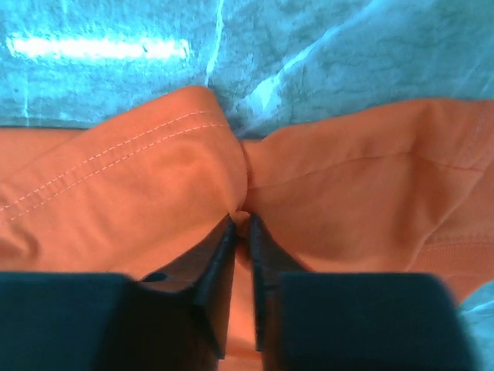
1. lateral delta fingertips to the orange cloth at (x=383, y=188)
6.6 centimeters right
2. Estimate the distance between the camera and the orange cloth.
14.1 centimeters
